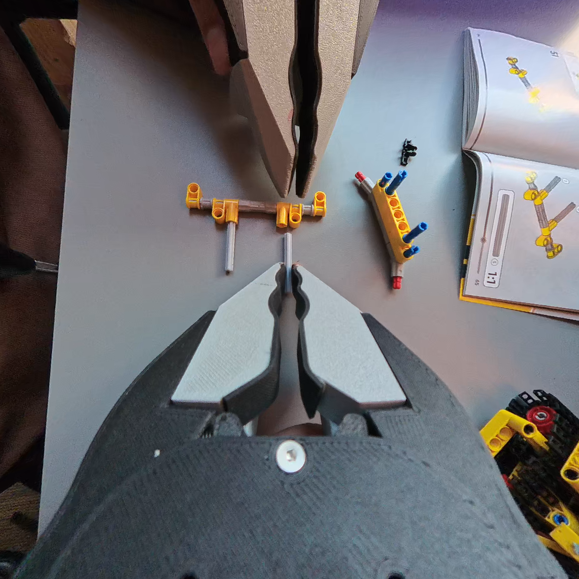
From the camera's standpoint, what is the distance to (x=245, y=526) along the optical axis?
0.134ft

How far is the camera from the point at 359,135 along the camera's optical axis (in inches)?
7.10

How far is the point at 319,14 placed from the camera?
11.1 cm

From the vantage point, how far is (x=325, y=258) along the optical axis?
6.28 inches

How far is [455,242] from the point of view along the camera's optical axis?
0.169 meters

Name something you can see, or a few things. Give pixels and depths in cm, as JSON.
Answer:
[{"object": "black-and-yellow vehicle model", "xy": [539, 454], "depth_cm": 12.1}, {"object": "yellow connector-and-axle assembly", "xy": [256, 205], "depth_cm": 15.6}, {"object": "open instruction booklet", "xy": [526, 234], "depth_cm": 15.8}]

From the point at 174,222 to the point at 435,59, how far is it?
0.247m

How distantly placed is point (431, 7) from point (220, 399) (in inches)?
13.50

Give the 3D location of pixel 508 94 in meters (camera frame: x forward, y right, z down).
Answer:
(0.179, 0.161, -0.143)

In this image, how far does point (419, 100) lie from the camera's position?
19.1 cm

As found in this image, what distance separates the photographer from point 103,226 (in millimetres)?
152

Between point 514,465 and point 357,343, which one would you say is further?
point 514,465

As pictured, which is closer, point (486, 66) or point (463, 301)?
point (463, 301)

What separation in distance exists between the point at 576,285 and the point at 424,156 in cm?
13.0

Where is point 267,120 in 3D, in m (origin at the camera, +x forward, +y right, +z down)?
(0.122, -0.011, -0.085)

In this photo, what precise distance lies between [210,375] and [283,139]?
0.119 m

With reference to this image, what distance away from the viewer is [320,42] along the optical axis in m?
0.116
